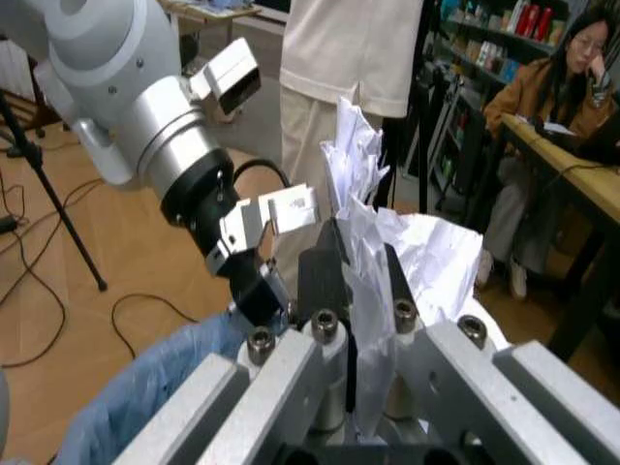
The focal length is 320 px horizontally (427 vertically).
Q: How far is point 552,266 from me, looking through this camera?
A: 217.6 cm
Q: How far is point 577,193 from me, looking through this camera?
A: 108.8 cm
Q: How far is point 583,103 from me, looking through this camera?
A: 157.7 cm
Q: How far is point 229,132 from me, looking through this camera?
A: 291.9 cm
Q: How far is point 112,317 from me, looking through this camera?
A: 133.1 cm
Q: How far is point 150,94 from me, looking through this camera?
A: 28.1 cm
